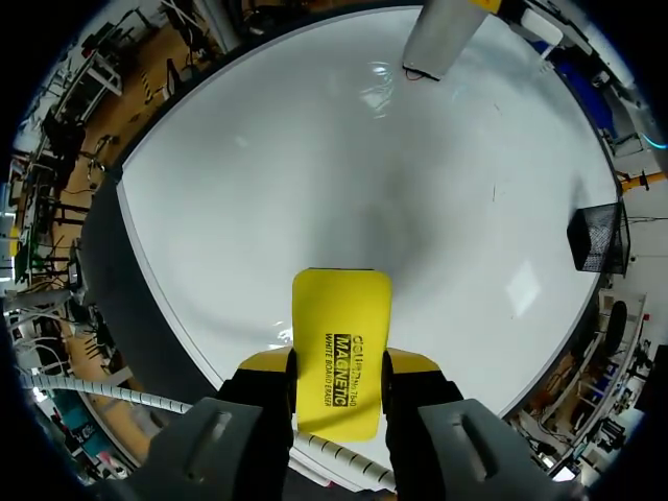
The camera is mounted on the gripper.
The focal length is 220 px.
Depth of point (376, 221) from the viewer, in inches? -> Approximately 6.8 inches
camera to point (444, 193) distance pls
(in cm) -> Approximately 17.4 centimetres
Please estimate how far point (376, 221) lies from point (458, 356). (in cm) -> Approximately 15.3 centimetres
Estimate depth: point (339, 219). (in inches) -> Approximately 6.8 inches
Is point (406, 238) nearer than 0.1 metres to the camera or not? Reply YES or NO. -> NO
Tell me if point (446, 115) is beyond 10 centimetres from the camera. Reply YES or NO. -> YES
